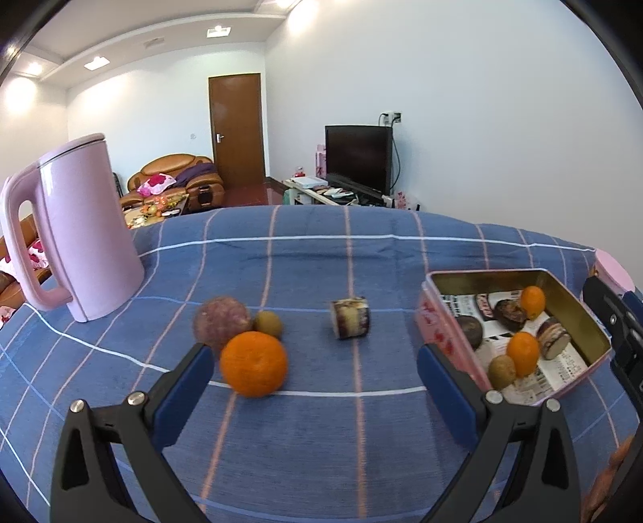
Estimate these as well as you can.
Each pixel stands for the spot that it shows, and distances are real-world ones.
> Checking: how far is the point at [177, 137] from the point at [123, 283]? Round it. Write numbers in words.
four hundred seven centimetres
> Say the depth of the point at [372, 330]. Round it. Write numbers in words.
twenty-one centimetres
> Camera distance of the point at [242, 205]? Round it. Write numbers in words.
three hundred eight centimetres
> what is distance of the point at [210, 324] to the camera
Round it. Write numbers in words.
seventeen centimetres
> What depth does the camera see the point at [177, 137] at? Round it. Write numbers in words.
three hundred four centimetres
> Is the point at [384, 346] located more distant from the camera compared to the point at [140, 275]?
no
